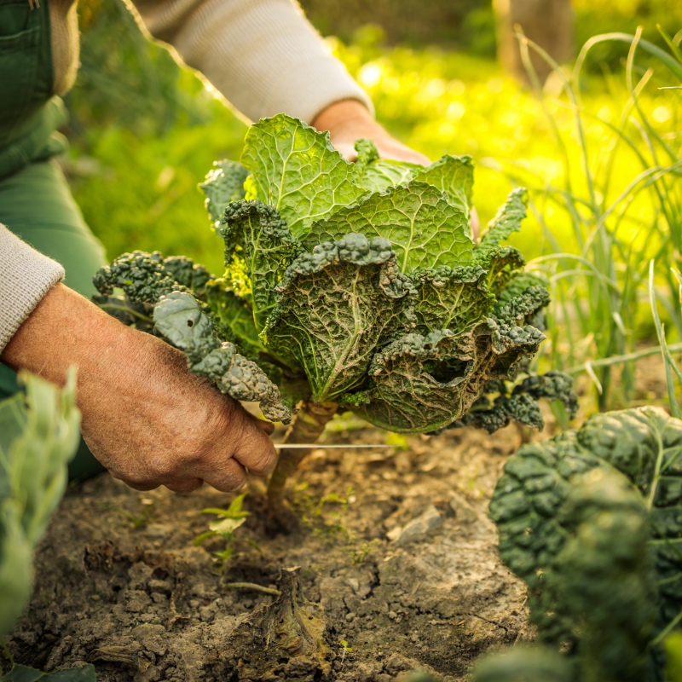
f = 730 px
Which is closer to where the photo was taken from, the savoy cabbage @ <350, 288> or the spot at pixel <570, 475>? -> Pretty sure it's the spot at pixel <570, 475>.
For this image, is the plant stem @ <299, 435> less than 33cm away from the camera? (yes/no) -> No
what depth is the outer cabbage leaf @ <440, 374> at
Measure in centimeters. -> Roughly 51.4cm from the viewpoint.
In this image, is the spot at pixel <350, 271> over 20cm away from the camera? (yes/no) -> Yes
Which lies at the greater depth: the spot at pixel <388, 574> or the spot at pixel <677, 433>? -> The spot at pixel <388, 574> is the farther one.
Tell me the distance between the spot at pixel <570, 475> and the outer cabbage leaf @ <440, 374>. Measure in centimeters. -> Estimated: 13.7cm.
